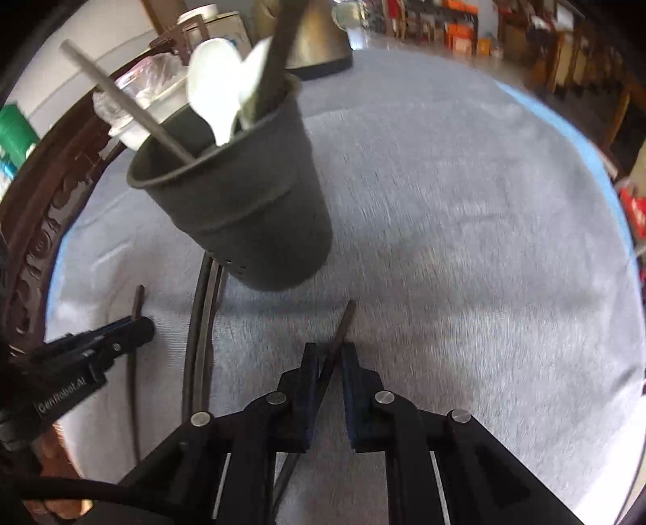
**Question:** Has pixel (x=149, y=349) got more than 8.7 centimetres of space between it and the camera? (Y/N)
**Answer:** Y

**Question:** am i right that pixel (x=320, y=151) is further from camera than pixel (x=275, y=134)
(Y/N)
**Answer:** Y

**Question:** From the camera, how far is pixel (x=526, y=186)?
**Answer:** Approx. 13.9 centimetres

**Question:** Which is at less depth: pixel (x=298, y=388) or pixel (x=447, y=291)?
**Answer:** Pixel (x=298, y=388)

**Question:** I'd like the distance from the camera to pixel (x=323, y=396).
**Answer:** Approx. 11.4 centimetres

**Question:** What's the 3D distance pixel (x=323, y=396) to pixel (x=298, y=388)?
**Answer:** Approx. 3.3 centimetres

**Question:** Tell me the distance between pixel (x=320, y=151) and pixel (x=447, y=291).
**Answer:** Approx. 14.7 centimetres

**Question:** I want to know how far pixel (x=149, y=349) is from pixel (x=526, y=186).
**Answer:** Approx. 31.4 centimetres

